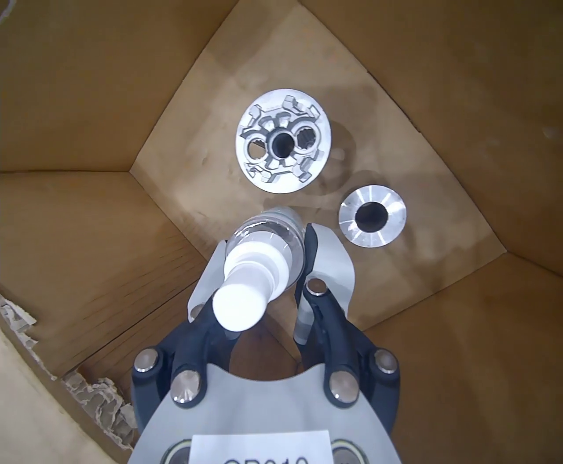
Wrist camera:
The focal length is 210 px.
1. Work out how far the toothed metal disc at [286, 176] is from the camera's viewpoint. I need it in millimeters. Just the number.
133
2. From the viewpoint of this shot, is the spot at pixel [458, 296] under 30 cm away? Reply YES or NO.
YES.
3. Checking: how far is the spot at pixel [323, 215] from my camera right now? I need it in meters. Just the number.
0.186
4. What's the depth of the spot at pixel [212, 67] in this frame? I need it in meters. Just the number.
0.174
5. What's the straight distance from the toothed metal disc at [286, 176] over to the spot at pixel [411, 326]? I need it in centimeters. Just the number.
15.4
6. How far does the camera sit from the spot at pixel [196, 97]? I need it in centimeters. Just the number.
18.5
